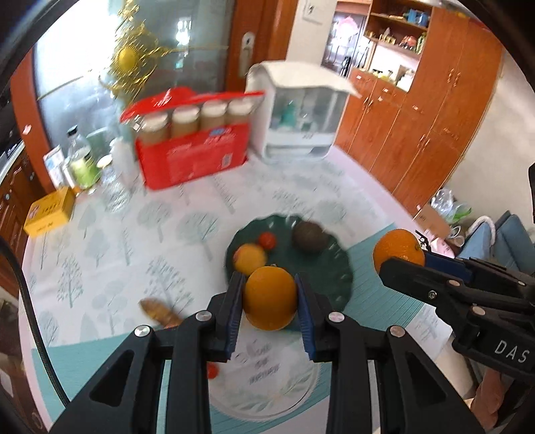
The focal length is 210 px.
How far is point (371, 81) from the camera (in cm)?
145.9
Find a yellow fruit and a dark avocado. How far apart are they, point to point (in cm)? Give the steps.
Yellow fruit: at (250, 258), depth ≈ 33.4 cm
Dark avocado: at (309, 236), depth ≈ 37.9 cm
Gap in the image plane ≈ 11.3 cm
Depth gap = 37.9 - 33.4 = 4.5 cm
Straight-line distance = √(gap in the image plane² + depth gap²) = √(11.3² + 4.5²) = 12.2 cm
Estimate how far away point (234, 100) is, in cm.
41.0
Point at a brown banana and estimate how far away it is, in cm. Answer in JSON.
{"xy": [161, 312], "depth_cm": 26.7}
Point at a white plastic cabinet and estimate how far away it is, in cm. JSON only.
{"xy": [299, 124], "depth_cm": 52.5}
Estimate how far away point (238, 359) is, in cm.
27.1
